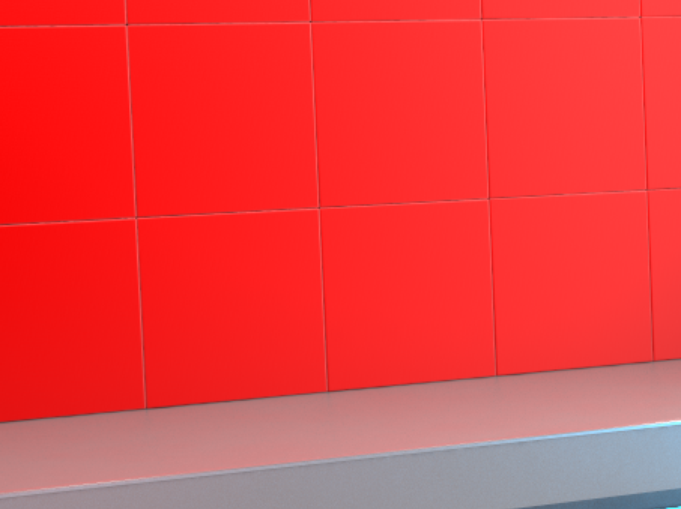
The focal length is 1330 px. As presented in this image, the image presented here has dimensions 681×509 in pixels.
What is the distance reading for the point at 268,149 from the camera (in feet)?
11.6

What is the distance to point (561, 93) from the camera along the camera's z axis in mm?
3818

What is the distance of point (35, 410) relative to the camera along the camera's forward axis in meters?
3.36

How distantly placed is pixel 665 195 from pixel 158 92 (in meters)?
1.52

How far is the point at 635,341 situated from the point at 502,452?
115cm

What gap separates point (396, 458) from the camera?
2830 mm

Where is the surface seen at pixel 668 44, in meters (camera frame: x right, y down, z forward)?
(0.95, -0.61, 3.92)

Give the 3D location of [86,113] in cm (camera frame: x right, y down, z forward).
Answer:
(-65, -36, 337)

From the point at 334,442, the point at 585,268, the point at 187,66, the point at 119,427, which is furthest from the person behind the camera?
the point at 585,268

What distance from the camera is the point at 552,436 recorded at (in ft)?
9.67

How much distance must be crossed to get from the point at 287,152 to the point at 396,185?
0.32 meters

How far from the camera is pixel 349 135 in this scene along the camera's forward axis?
11.8 feet

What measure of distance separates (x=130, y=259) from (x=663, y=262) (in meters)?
1.57

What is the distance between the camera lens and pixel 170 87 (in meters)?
3.44

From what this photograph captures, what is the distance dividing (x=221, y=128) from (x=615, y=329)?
4.26 ft

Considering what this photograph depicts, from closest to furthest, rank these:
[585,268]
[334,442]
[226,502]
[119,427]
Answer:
[226,502] < [334,442] < [119,427] < [585,268]

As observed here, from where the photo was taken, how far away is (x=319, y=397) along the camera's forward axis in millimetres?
3551

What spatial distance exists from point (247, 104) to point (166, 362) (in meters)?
0.71

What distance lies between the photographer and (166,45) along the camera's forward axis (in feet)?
11.3

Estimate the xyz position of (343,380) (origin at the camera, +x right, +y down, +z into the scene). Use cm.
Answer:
(1, 34, 364)

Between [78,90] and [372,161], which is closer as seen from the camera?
[78,90]

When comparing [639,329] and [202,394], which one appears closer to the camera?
[202,394]

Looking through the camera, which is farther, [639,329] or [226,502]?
[639,329]
